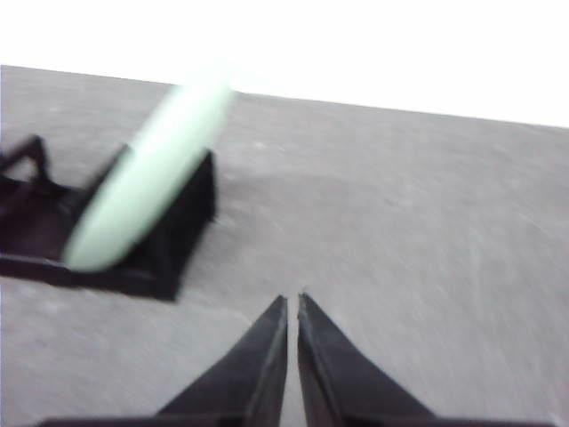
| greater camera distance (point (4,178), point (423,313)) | point (4,178) |
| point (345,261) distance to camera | 37.1 cm |
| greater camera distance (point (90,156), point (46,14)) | point (46,14) |
